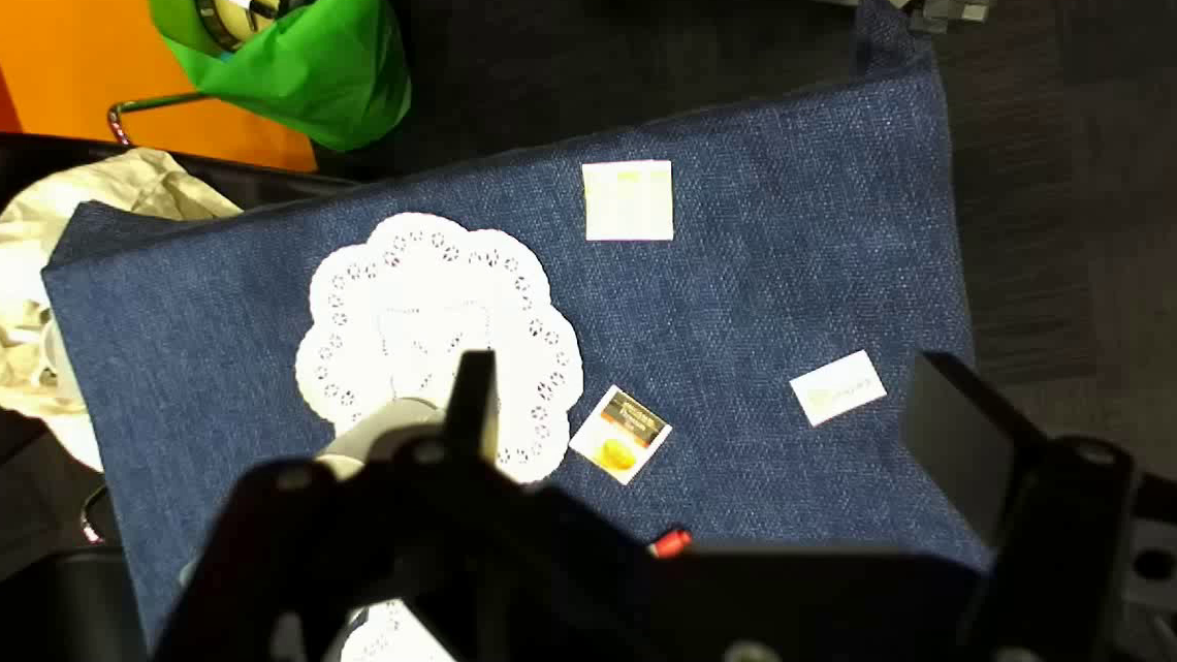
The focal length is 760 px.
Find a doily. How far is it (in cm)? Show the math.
Pixel: (424, 293)
Edge pixels: (311, 303), (582, 375)
Apparent size = sqrt((582 - 311)^2 + (375 - 303)^2) = 280 px
True size ≈ 23.0 cm
Depth = focal length * true size / apparent size = 760 * 23.0 / 280 = 62.4 cm
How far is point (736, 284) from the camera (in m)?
0.558
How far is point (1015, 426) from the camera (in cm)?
12.6
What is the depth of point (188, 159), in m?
0.964
